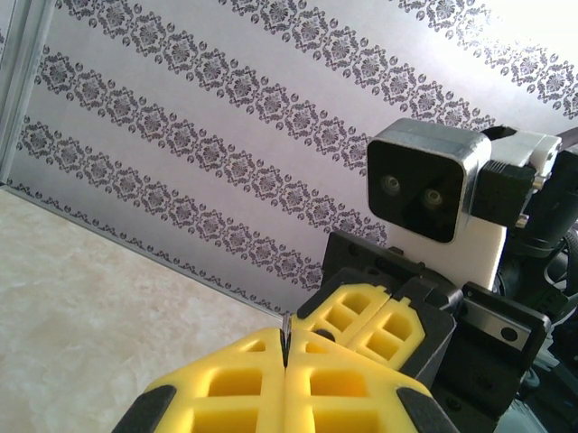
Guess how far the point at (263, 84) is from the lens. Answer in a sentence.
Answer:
From the lens, the point at (263, 84) is about 62.3 centimetres away.
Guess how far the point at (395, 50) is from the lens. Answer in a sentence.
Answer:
From the lens, the point at (395, 50) is about 59.9 centimetres away.
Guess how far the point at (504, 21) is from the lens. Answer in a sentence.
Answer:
From the lens, the point at (504, 21) is about 58.1 centimetres away.
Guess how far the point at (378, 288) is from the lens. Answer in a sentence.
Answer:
From the lens, the point at (378, 288) is about 15.1 centimetres away.
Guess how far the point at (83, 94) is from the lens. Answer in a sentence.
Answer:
From the lens, the point at (83, 94) is about 63.5 centimetres away.
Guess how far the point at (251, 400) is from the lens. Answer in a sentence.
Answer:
From the lens, the point at (251, 400) is about 6.1 centimetres away.
